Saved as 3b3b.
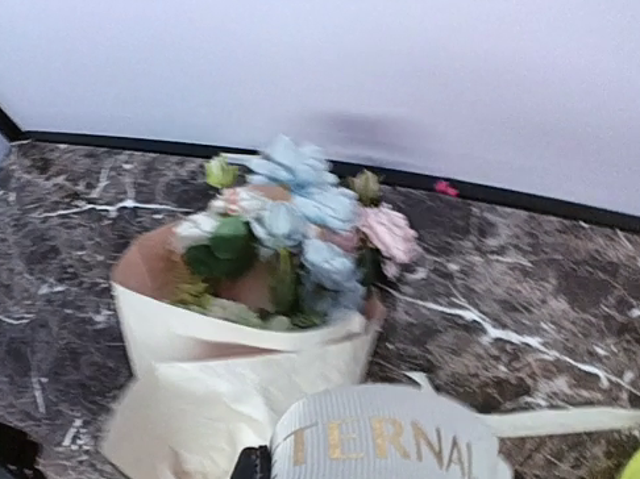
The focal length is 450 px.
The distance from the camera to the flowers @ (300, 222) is 0.408 m.
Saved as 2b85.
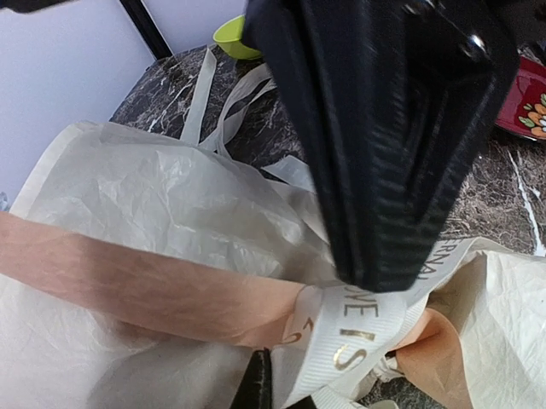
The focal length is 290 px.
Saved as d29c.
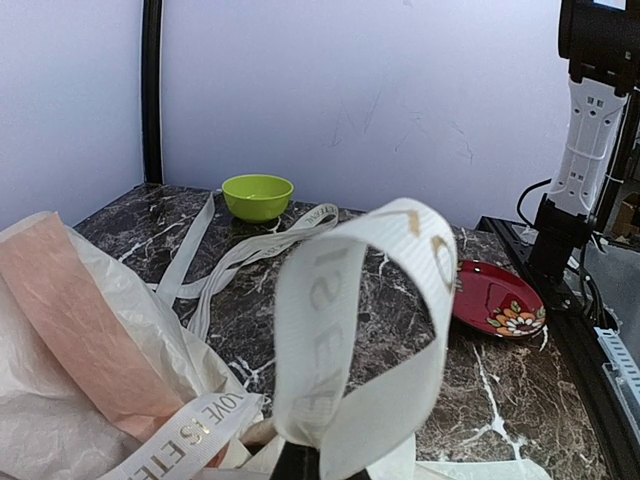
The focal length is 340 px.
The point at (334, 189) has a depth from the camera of 0.687 m.
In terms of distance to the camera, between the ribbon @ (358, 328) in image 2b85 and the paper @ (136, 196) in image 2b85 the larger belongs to the paper.
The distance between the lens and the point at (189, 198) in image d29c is 0.599 m.
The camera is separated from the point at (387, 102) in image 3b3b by 0.444 m.
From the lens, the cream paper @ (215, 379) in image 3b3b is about 0.283 m away.
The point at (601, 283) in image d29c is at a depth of 0.448 m.
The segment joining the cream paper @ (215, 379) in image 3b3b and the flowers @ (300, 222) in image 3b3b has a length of 0.173 m.
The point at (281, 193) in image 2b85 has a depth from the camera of 0.199 m.
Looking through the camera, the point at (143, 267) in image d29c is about 0.398 m away.
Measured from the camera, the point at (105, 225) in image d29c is 0.484 m away.
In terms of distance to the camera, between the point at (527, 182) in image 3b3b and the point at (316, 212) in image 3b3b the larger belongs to the point at (527, 182) in image 3b3b.
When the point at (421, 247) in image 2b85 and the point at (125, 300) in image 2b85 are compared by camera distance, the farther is the point at (125, 300) in image 2b85.
